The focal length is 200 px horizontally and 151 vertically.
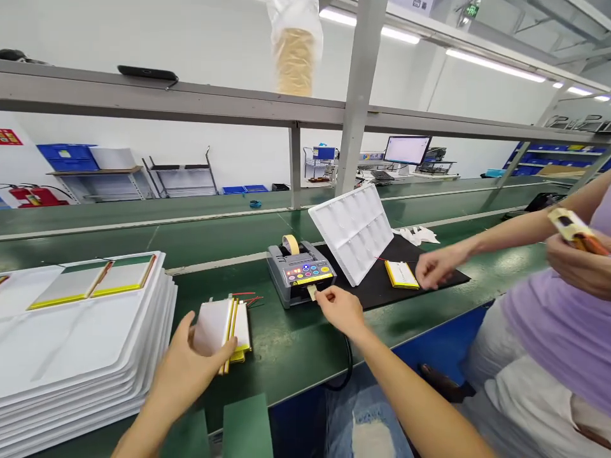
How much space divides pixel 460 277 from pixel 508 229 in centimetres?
25.9

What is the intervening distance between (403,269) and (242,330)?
0.461m

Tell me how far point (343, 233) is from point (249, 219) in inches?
20.79

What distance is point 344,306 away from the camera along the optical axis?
1.129ft

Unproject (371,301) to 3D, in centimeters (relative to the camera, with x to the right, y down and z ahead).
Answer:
(16.6, 24.0, 49.3)

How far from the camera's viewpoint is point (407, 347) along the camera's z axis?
0.944 m

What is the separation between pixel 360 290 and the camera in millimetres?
521

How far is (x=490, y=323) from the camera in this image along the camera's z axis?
1.369 feet

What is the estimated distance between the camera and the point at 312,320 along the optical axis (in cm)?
44.6

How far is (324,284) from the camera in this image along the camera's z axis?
425 mm

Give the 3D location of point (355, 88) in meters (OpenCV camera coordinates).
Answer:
(0.116, -0.433, 0.455)

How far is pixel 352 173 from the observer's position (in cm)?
56.6

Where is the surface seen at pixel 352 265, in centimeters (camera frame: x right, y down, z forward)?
(12.5, 12.6, 52.4)

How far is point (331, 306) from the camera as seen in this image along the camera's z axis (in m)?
0.349

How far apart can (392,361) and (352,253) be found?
31.4 centimetres

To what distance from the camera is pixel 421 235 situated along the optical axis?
818mm
